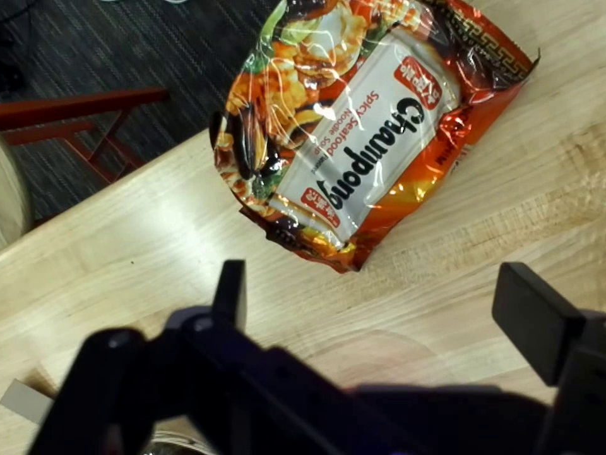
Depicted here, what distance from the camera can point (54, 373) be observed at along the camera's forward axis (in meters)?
0.412

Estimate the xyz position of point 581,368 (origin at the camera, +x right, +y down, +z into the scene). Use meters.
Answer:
(0.055, 0.028, 0.094)

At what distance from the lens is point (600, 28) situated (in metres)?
0.248

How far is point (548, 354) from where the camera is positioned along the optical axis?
0.434 ft

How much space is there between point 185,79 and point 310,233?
3.839 ft

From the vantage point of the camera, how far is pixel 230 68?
50.49 inches

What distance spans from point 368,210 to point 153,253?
180 mm

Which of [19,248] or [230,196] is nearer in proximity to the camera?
[230,196]

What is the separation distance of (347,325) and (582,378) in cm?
24.4

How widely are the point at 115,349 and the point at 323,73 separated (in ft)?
0.622

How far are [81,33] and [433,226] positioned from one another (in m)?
1.400

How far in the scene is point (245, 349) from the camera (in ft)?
0.324

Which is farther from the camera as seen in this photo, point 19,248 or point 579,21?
point 19,248

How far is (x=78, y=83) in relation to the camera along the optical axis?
4.552 ft

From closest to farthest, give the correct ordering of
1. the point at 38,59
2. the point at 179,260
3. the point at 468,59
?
the point at 468,59, the point at 179,260, the point at 38,59

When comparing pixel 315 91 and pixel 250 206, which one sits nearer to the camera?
pixel 315 91

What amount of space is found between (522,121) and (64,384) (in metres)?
0.263

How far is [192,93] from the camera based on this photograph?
4.344ft

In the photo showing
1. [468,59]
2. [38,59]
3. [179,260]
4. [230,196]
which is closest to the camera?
[468,59]

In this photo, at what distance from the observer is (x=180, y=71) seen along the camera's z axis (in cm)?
131.4

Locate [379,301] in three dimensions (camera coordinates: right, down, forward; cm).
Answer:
(5.2, 5.0, 31.9)

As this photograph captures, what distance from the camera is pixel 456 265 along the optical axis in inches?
11.78

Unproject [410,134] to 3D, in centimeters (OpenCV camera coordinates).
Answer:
(5.7, -4.9, 24.7)
